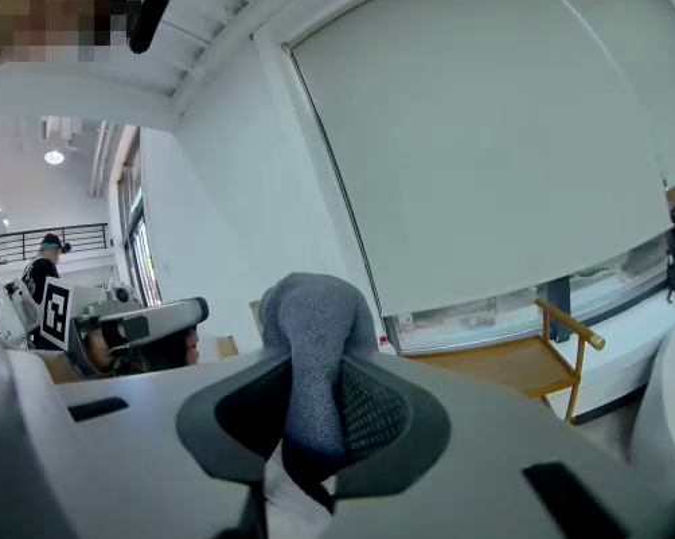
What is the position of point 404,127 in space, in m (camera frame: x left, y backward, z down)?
(-0.337, -0.828, -0.688)

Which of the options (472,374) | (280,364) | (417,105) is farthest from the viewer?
(417,105)

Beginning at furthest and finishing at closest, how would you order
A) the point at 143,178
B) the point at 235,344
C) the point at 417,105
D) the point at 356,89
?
the point at 143,178 → the point at 235,344 → the point at 356,89 → the point at 417,105

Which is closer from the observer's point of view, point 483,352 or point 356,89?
point 483,352

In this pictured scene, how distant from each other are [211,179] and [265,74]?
0.790 metres

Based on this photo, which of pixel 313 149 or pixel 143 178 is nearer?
pixel 313 149

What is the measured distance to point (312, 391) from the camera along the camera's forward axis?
93 mm

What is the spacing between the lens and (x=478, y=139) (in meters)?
0.697

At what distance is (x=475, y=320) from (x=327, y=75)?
178.5cm

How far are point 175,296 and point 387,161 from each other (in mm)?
2359

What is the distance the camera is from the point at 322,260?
90.9 centimetres

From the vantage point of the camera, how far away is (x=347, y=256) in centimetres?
90.8

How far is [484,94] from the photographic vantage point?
62.2cm

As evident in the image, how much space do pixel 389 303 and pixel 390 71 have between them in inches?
48.93

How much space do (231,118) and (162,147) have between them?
4.798 ft

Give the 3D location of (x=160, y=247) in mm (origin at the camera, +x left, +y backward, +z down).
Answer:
(2035, -1842, -208)

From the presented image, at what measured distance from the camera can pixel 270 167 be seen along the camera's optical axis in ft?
3.109

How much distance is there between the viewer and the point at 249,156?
1004 millimetres

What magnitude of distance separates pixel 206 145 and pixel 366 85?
3.960 feet

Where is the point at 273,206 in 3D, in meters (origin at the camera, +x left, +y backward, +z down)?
(0.333, -0.986, -0.328)

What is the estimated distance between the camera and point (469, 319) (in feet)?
3.816

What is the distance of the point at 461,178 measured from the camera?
0.770 meters

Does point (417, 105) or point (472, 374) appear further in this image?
point (417, 105)
